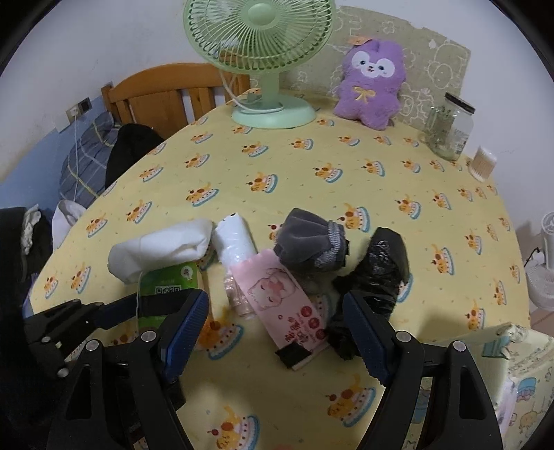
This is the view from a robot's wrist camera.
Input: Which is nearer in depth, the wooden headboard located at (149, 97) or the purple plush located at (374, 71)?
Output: The purple plush.
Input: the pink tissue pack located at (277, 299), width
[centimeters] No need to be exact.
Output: 4 cm.
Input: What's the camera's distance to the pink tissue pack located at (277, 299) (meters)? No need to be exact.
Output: 0.15 m.
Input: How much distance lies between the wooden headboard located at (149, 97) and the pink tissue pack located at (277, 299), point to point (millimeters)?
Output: 965 mm.
